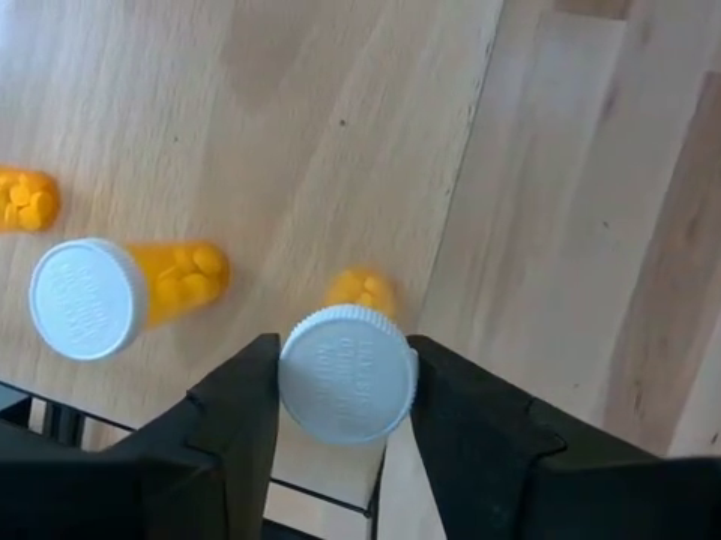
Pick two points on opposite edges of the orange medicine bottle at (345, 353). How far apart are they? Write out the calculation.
Physical size: about 2.6 cm
Opposite edges: (304, 319), (409, 406)
Size in the image = sqrt((409 - 304)^2 + (406 - 319)^2) = 136 px
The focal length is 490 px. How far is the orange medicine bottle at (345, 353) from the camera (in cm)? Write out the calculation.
Depth = focal length * physical size / size in the image = 490 * 2.6 / 136 = 9.4 cm
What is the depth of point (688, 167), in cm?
25.9
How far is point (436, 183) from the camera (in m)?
0.146
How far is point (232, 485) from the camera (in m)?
0.060
